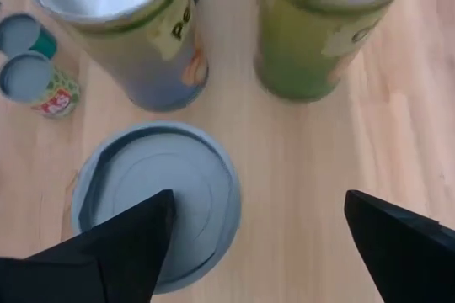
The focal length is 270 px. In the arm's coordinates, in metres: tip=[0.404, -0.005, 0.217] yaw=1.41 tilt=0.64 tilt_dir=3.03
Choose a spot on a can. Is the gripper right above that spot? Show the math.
Can: at (157, 71)
Where the gripper would land: (258, 212)
Offset right in the picture: about -0.056 m
Offset up in the picture: about 0.073 m
Picture right, in the arm's axes = (cos(yaw), sin(yaw)) = (cos(1.41), sin(1.41)) = (0.160, 0.987)
Picture up, in the arm's axes = (-sin(yaw), cos(yaw)) = (-0.987, 0.160)
Move = offset right * picture right + offset up * picture up = -0.056 * (0.160, 0.987) + 0.073 * (-0.987, 0.160) = (-0.081, -0.044) m
New position = tip + move = (0.404, -0.005) + (-0.081, -0.044) = (0.323, -0.049) m
Length of the move = sqrt((-0.081)^2 + (-0.044)^2) = 0.092 m
Lined up (within 0.02 m)? 0.092 >= 0.02, so no
